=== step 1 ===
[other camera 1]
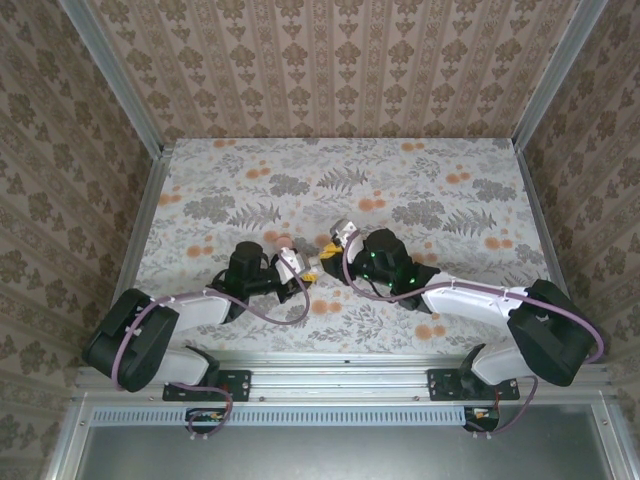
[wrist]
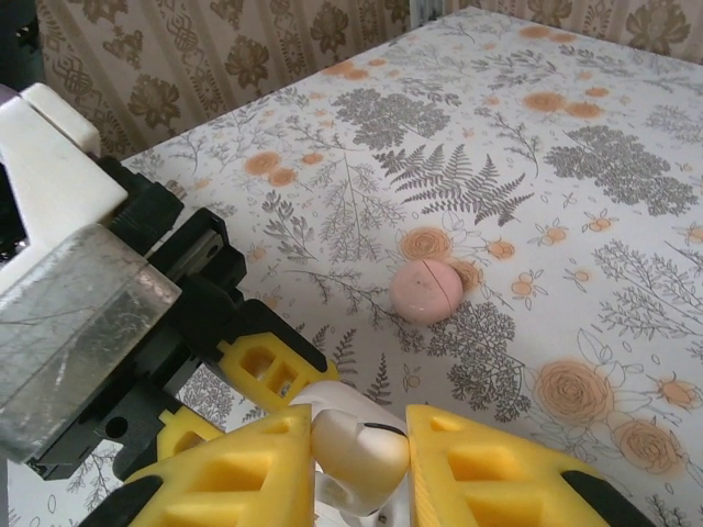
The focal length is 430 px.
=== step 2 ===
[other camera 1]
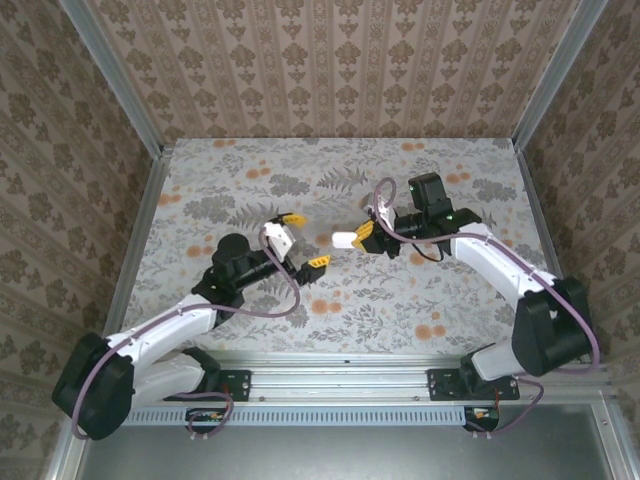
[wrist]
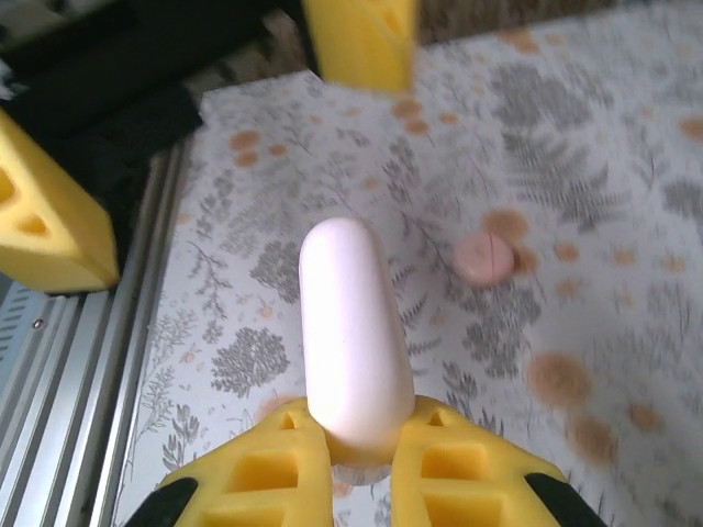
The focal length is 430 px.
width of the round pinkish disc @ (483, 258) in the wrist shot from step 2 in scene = 2.0 inches
